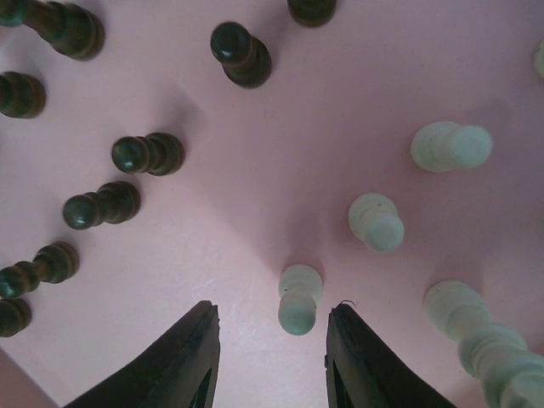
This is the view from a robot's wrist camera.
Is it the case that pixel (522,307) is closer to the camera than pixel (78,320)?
Yep
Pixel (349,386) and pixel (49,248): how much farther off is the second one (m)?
My estimate is 0.059 metres.
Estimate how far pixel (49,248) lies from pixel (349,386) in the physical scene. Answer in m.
That's roughly 0.120 metres.
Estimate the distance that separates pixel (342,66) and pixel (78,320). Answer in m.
Just about 0.145 metres.
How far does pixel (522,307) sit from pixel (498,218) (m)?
approx 0.032 metres
